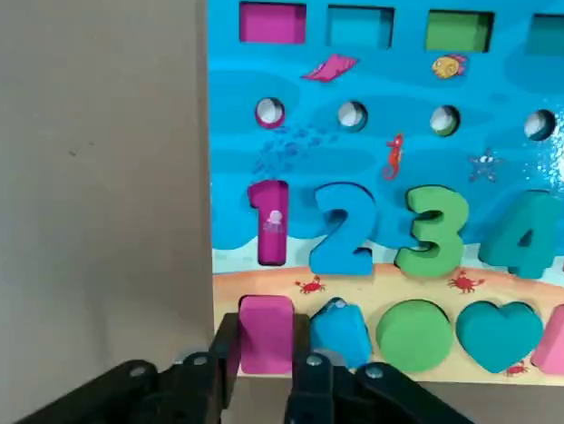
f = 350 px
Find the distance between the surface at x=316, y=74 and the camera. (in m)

0.140 m

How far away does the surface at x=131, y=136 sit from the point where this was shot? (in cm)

15.1 cm

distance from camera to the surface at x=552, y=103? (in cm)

14.0 cm

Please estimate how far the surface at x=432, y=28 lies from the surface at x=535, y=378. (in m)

0.173 m

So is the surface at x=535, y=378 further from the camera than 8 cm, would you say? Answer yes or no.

yes

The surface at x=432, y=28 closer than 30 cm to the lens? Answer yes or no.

yes

